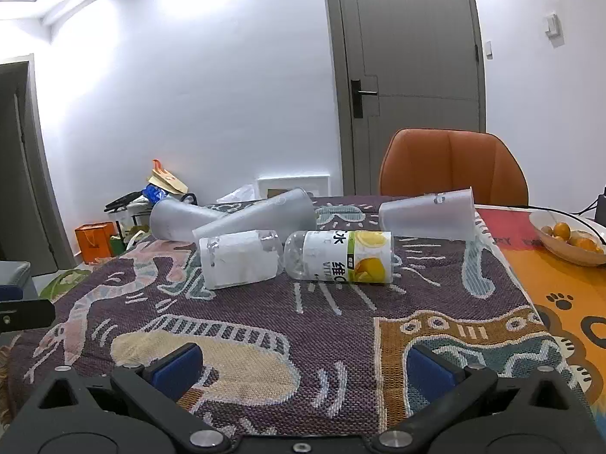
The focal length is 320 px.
Q1. I need the width of the plastic bottle near (334, 256).
A1. 61 mm.

Q2. Is the bowl near (541, 219) or is the plastic bottle near (334, 256) the farther one from the camera?
A2. The bowl.

Q3. Report the longest visible dimension of the plastic bottle near (334, 256).
A3. 130 mm.

